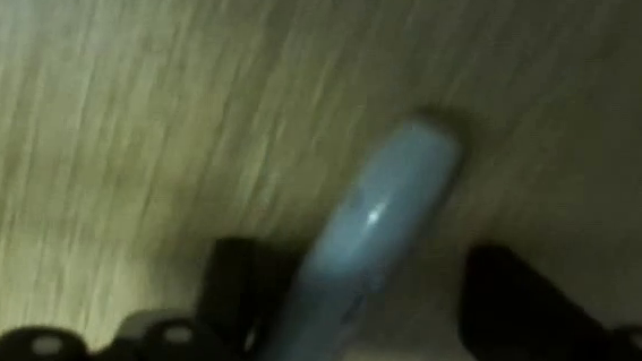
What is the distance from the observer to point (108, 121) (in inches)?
5.74

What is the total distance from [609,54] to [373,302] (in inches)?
2.40

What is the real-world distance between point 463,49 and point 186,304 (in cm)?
7.0

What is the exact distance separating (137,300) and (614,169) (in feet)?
0.30

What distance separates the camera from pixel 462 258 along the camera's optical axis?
0.17 meters

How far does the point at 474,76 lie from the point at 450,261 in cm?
3.7

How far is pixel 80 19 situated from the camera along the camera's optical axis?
0.14m

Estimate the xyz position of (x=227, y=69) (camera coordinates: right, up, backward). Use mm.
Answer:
(-17, 19, -146)

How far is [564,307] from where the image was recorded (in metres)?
0.14

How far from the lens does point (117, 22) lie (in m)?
0.14

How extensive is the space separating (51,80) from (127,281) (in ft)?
0.14

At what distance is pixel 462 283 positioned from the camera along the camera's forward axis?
0.553 ft

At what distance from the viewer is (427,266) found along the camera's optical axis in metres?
0.17

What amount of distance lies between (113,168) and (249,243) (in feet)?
0.10

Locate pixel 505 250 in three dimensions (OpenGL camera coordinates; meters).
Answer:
(0.034, -0.014, -0.166)

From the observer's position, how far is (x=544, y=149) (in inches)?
6.30

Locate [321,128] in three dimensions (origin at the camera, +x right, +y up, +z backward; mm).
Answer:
(0, 9, -152)

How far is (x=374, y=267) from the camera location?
6.13 inches
